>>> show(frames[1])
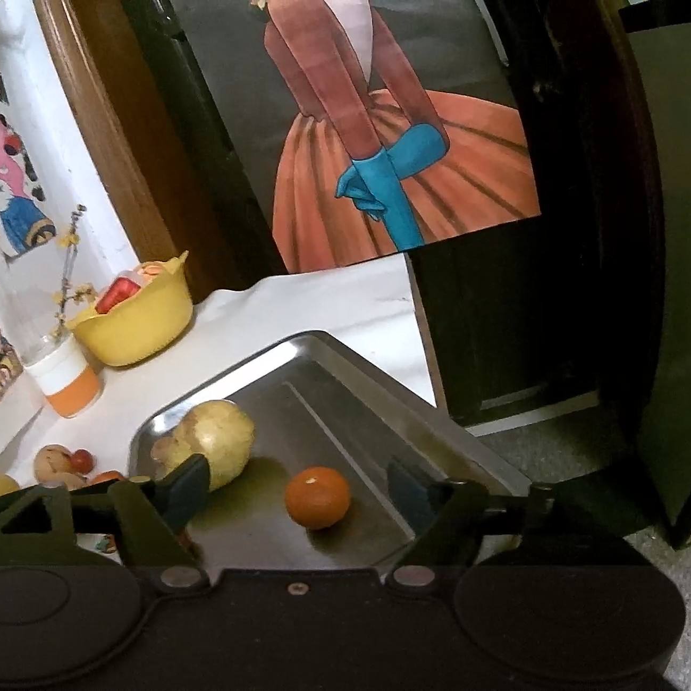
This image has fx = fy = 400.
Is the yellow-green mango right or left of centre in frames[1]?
left
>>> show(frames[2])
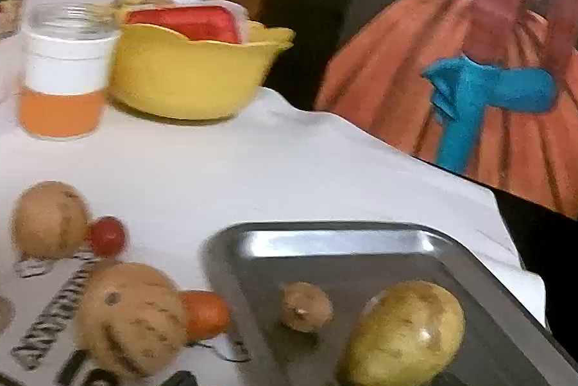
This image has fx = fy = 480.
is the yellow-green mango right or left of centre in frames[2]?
right
